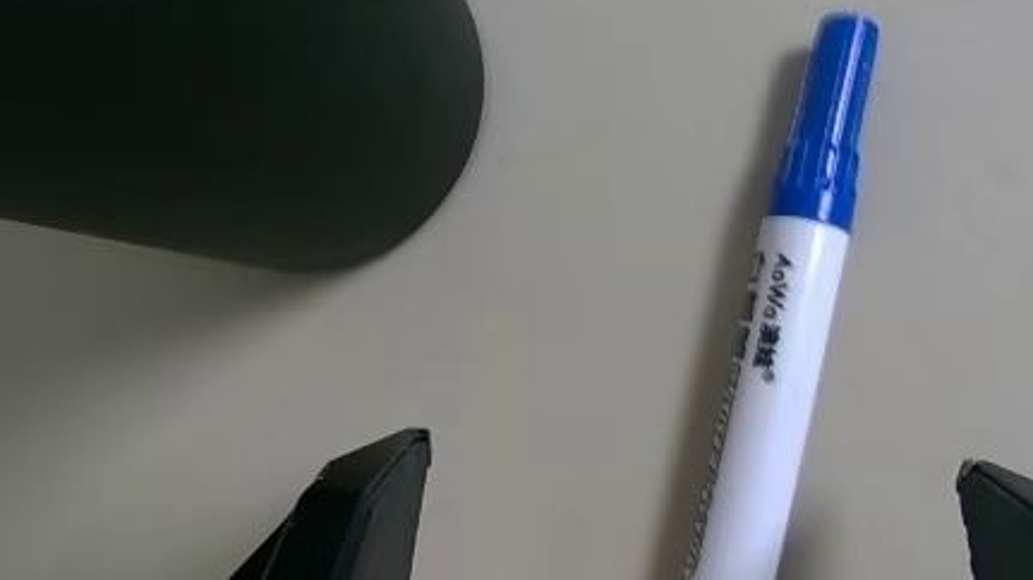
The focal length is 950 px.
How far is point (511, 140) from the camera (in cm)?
15.6
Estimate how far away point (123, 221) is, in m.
0.108
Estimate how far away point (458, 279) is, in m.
0.158
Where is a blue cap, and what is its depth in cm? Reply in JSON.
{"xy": [825, 128], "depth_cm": 14.4}
